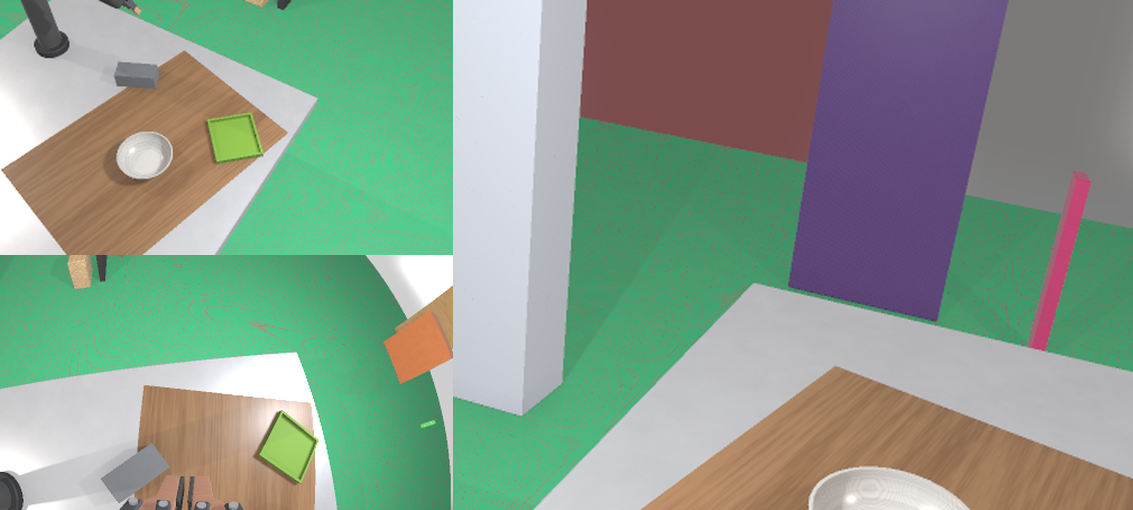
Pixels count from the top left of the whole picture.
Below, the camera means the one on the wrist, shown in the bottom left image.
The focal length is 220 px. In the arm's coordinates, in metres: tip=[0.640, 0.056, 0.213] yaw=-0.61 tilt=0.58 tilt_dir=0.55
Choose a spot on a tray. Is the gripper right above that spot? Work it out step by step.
Tray: pixel (289, 447)
Spot straight below the gripper: (163, 469)
Gap right in the picture ≈ 0.255 m
Gap up in the picture ≈ 0.037 m
Picture right, in the arm's axes = (cos(yaw), sin(yaw)) = (cos(-0.61), sin(-0.61)) = (0.820, -0.573)
Picture up, in the arm's axes = (-sin(yaw), cos(yaw)) = (0.573, 0.820)
Move = gap right × picture right + gap up × picture up = 0.255 × (0.820, -0.573) + 0.037 × (0.573, 0.820) = (0.230, -0.116) m
Goal = tip + move = (0.640, 0.056) + (0.230, -0.116) = (0.870, -0.060) m
Distance to move = √(0.230² + (-0.116)²) = 0.258 m
Lined up (within 0.02 m)? 0.258 ≥ 0.02, so no
